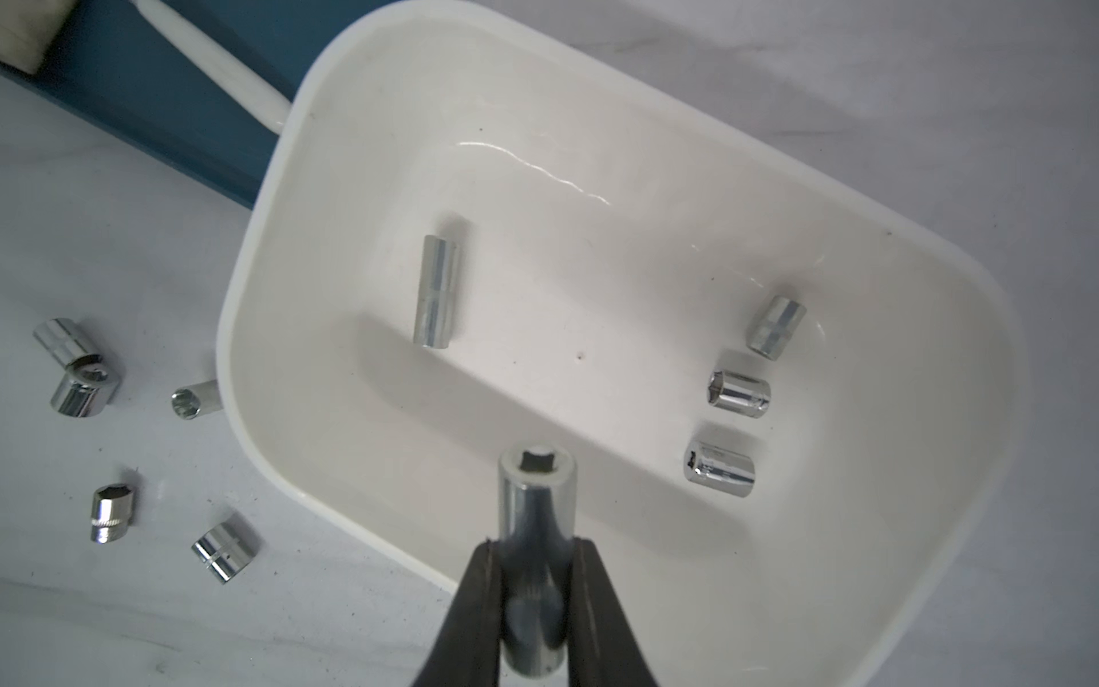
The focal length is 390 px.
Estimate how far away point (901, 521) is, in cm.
12.8
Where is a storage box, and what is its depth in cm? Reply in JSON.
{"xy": [565, 285], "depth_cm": 18.3}
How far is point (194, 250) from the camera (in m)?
0.201
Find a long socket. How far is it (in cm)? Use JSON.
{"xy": [438, 292], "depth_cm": 17.9}
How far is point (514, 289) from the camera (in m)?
0.185
